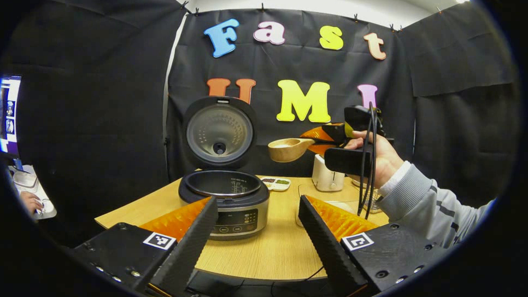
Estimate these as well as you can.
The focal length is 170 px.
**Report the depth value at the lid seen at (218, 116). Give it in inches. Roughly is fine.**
approximately 19 inches

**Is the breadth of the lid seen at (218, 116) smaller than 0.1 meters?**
no

